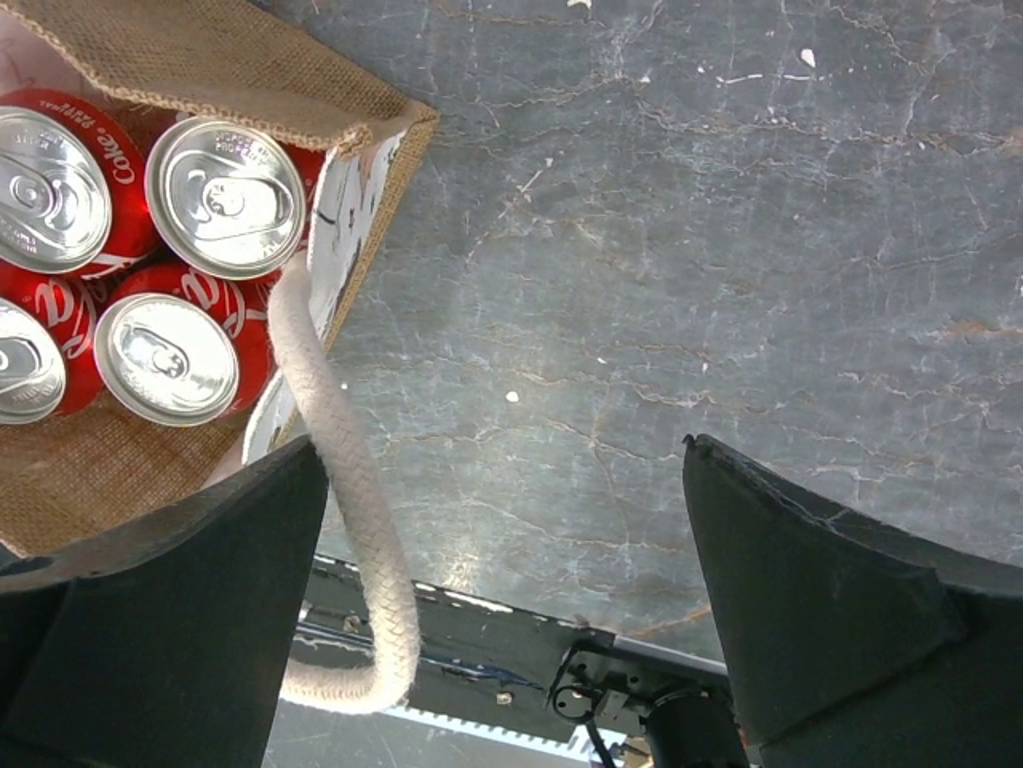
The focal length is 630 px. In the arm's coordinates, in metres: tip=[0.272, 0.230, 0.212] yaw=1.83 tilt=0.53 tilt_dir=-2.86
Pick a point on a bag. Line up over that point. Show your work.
Bag: pixel (90, 471)
Where the gripper would land: (509, 286)
Offset right in the picture ≈ -0.177 m
Offset up in the picture ≈ -0.059 m
Picture right, in the arm's axes = (cos(yaw), sin(yaw)) = (cos(1.83), sin(1.83)) = (-0.256, 0.967)
Picture up, in the arm's axes = (-sin(yaw), cos(yaw)) = (-0.967, -0.256)
Move = offset right × picture right + offset up × picture up = -0.177 × (-0.256, 0.967) + (-0.059) × (-0.967, -0.256) = (0.102, -0.156) m
Target = tip + move = (0.272, 0.230) + (0.102, -0.156) = (0.374, 0.074) m
Distance to move = √(0.102² + (-0.156)²) = 0.186 m
Already lined up (within 0.02 m)? 0.186 ≥ 0.02, so no
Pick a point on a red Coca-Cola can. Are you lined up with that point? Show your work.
Red Coca-Cola can: pixel (93, 232)
Where the gripper would land: (509, 286)
Offset right in the picture ≈ -0.142 m
Offset up in the picture ≈ 0.042 m
Picture right, in the arm's axes = (cos(yaw), sin(yaw)) = (cos(1.83), sin(1.83)) = (-0.256, 0.967)
Picture up, in the arm's axes = (-sin(yaw), cos(yaw)) = (-0.967, -0.256)
Move = offset right × picture right + offset up × picture up = -0.142 × (-0.256, 0.967) + 0.042 × (-0.967, -0.256) = (-0.004, -0.148) m
Target = tip + move = (0.272, 0.230) + (-0.004, -0.148) = (0.268, 0.082) m
Distance to move = √((-0.004)² + (-0.148)²) = 0.148 m
Lined up (within 0.02 m)? 0.148 ≥ 0.02, so no
